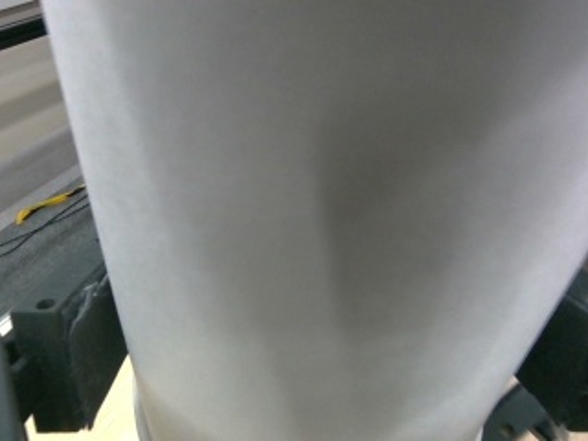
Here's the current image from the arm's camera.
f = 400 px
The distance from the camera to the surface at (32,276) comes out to 1.24 m.
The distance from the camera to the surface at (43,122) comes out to 1.44 m.
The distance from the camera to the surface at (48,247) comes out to 1.33 m.
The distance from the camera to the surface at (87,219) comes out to 1.44 m.
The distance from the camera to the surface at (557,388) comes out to 0.07 m.
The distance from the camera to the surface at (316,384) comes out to 0.06 m.
